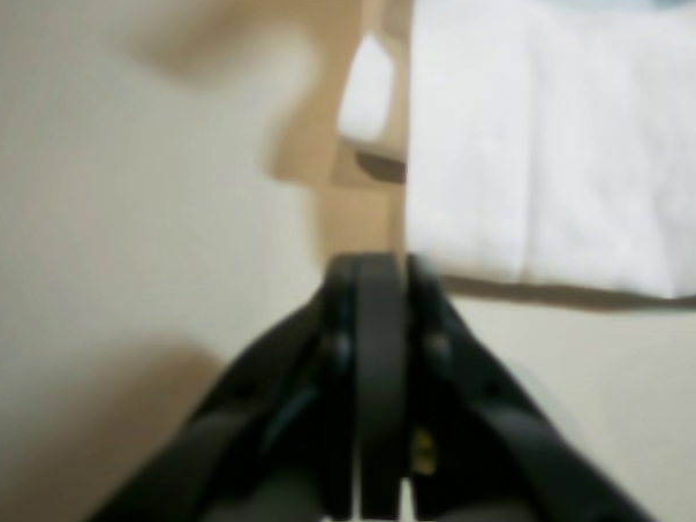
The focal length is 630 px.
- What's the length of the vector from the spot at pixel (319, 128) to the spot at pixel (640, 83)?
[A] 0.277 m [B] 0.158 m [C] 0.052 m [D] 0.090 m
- D
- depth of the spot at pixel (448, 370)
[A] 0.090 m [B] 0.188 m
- A
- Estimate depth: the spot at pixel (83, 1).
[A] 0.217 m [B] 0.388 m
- A
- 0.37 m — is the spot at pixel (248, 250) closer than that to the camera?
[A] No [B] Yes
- B
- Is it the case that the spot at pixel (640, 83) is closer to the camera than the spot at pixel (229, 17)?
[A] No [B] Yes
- B
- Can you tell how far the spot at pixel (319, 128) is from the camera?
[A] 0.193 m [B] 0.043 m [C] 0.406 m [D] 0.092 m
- A
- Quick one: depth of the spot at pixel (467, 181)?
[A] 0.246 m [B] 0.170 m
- B
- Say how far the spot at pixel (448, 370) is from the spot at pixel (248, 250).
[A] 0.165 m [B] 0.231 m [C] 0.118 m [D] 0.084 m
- C
